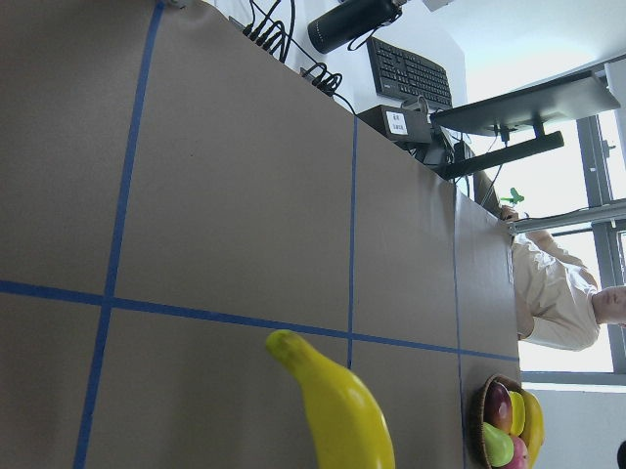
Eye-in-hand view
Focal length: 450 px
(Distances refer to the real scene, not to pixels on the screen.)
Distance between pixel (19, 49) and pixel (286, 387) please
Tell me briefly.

Around 19 inches.

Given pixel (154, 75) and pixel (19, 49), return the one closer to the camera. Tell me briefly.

Closer: pixel (19, 49)

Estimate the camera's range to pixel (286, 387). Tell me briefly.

Around 24 inches.

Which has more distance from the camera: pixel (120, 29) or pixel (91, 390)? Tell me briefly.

Pixel (120, 29), it's more distant.

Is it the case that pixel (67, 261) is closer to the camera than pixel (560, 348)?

yes

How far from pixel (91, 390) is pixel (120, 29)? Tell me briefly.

Roughly 15 inches in a straight line.

